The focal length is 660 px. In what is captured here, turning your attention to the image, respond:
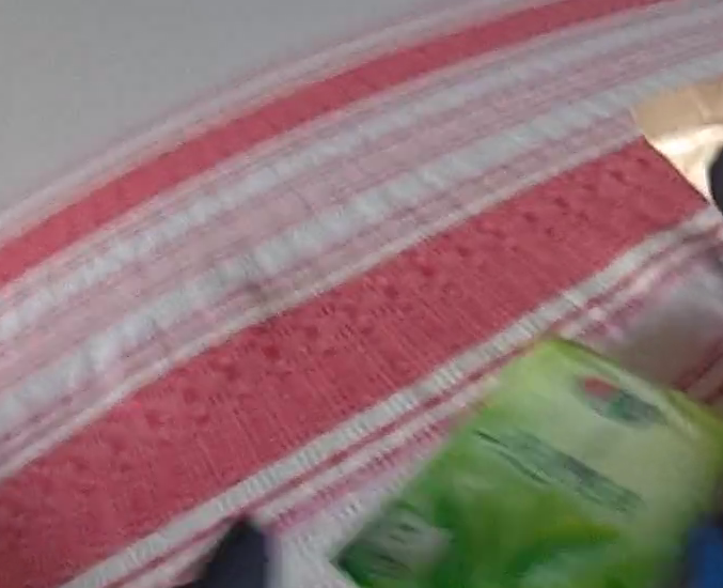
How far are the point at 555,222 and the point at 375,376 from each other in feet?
0.29

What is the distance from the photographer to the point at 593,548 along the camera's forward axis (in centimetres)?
11.1

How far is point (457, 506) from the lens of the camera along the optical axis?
12.6 centimetres

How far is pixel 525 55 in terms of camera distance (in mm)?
342

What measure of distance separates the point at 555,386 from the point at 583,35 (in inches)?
11.15

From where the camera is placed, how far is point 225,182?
0.31 metres

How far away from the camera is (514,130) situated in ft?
0.93

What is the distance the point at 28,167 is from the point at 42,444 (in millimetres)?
190

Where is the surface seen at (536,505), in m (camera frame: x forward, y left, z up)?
(0.121, -0.034, -0.042)

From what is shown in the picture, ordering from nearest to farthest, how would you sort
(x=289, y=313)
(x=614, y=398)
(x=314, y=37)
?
(x=614, y=398) < (x=289, y=313) < (x=314, y=37)

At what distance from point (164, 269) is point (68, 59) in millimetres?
150

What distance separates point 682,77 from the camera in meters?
0.29

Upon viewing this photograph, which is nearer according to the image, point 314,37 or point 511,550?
point 511,550

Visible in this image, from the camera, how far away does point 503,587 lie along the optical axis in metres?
0.11

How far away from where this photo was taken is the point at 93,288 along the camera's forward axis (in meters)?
0.28

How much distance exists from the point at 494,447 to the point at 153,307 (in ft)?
0.54

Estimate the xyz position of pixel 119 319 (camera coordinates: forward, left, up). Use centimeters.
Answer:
(25.4, 10.0, -0.9)

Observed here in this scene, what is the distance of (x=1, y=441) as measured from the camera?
0.730ft

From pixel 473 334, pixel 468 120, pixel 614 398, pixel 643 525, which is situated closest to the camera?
pixel 643 525

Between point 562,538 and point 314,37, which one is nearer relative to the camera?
point 562,538

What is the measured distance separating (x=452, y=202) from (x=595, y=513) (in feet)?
0.52

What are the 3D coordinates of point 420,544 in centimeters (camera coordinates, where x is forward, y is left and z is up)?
(12.2, -1.1, -4.9)

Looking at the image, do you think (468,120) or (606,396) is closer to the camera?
(606,396)
